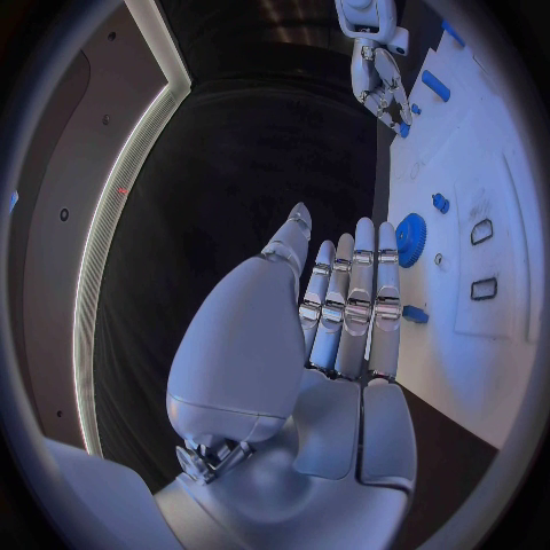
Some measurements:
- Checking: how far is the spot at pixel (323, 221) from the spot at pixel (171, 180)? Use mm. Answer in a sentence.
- The spot at pixel (323, 221) and the spot at pixel (171, 180) sit about 897 millimeters from each other.
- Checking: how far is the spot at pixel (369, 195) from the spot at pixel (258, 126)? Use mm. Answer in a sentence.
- The spot at pixel (369, 195) and the spot at pixel (258, 126) sit about 647 millimeters from each other.
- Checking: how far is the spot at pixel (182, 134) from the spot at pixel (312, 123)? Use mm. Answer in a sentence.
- The spot at pixel (182, 134) and the spot at pixel (312, 123) sit about 894 millimeters from each other.
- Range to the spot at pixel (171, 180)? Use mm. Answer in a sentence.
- The camera depth at the spot at pixel (171, 180) is 762 millimeters.
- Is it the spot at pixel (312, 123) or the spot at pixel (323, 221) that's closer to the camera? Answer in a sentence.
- Between the spot at pixel (323, 221) and the spot at pixel (312, 123), the nearer to the camera turns out to be the spot at pixel (323, 221).
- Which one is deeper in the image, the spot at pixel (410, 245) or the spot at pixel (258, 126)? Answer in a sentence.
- Of the two, the spot at pixel (258, 126) and the spot at pixel (410, 245), the farther is the spot at pixel (258, 126).
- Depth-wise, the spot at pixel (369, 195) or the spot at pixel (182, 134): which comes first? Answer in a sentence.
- Of the spot at pixel (369, 195) and the spot at pixel (182, 134), the shallower in depth is the spot at pixel (369, 195).
